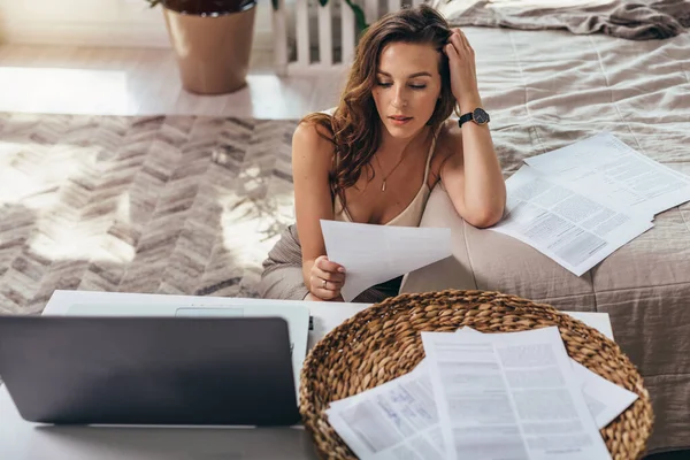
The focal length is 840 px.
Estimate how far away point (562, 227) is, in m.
1.565
